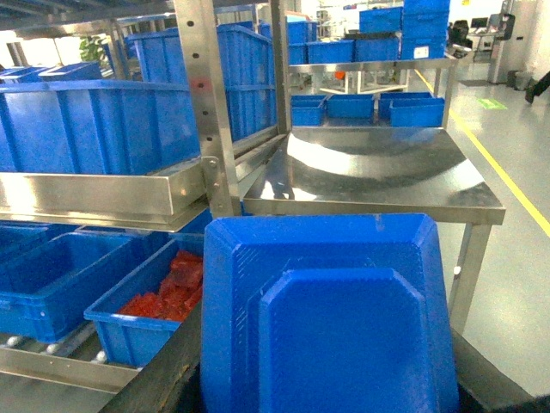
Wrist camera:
Q: Which is nearer in depth, the spot at (363, 207) or the spot at (118, 330)?
A: spot at (363, 207)
Q: how far away is the spot at (118, 201) from the camera in this shot
I need it in inches. Just the number.
A: 24.3
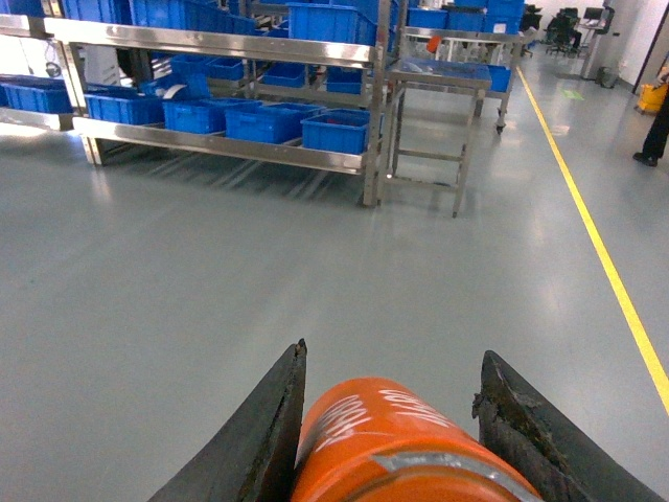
Q: Which is nearer in depth, the spot at (333, 36) or the spot at (177, 124)?
A: spot at (333, 36)
Q: how far away is the spot at (545, 483) from the camera in this shot
I need it in inches. Just the number.
A: 2.7
